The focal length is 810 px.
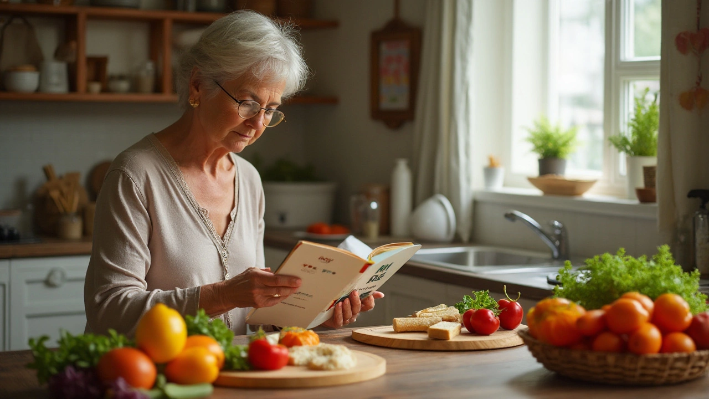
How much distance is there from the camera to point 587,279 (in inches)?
65.4

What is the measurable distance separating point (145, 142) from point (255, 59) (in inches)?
14.6

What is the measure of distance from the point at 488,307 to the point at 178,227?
812 mm

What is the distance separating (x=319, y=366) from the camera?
4.80ft

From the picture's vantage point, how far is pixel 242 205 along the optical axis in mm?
2297

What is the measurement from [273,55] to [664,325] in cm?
118

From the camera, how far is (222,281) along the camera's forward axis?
1.99m

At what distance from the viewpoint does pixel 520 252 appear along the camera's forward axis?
347 cm

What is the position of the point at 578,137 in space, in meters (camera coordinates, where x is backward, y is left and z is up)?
(-3.61, -1.00, 0.28)

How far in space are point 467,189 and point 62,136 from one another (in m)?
2.17

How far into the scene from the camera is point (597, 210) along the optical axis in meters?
3.18

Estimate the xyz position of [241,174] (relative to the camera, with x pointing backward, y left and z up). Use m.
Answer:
(-2.36, 0.33, 0.07)

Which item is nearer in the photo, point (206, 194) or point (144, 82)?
point (206, 194)

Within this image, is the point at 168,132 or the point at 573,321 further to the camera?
the point at 168,132

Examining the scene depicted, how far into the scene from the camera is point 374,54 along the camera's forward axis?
4.27 metres

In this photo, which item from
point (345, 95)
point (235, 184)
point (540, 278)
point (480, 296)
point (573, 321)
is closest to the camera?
point (573, 321)

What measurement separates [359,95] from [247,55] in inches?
96.7

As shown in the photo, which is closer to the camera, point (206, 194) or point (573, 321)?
point (573, 321)

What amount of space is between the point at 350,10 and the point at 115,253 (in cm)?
290

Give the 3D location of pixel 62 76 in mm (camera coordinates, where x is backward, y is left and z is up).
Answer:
(-4012, 1452, 611)

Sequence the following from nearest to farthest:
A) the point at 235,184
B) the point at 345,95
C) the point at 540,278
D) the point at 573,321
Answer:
the point at 573,321 < the point at 235,184 < the point at 540,278 < the point at 345,95

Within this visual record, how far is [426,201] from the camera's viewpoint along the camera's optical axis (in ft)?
12.4

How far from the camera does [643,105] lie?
312cm
